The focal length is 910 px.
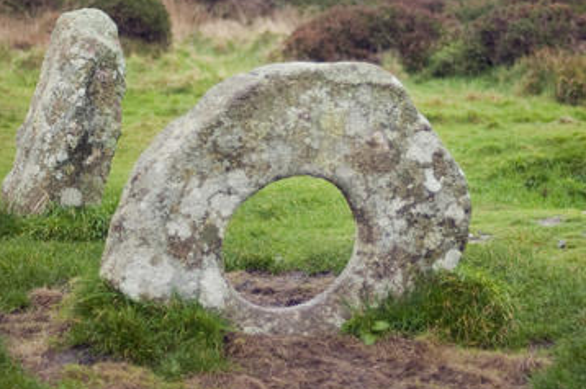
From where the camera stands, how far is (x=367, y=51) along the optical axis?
25080mm

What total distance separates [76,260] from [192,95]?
1132cm

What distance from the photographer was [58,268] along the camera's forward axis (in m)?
9.46

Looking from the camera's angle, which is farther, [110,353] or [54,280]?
[54,280]

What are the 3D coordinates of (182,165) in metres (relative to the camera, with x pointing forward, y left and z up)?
(7.66, 0.92, 0.24)

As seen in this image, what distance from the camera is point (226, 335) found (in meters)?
7.79

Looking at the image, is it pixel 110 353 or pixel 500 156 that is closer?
pixel 110 353

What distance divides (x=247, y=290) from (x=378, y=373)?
2.44 m

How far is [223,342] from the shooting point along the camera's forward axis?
7683 mm

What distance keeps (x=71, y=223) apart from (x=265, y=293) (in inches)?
115

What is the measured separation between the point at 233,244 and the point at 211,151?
11.2ft

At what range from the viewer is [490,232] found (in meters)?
11.3

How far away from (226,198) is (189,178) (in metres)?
0.37

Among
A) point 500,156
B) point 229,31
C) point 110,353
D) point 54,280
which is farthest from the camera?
point 229,31

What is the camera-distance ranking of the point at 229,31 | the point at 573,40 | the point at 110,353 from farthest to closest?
the point at 229,31 > the point at 573,40 > the point at 110,353

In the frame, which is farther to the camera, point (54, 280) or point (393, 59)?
point (393, 59)

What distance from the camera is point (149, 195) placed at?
7.66 metres

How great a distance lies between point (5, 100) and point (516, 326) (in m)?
14.7

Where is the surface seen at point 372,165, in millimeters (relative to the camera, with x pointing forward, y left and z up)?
(7968, -697, 252)

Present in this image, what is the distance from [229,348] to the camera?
763cm

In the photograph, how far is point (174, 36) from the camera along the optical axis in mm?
27488

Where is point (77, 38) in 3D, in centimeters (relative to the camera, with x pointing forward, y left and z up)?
(1125, 263, 191)

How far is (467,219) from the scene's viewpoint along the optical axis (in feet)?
26.9
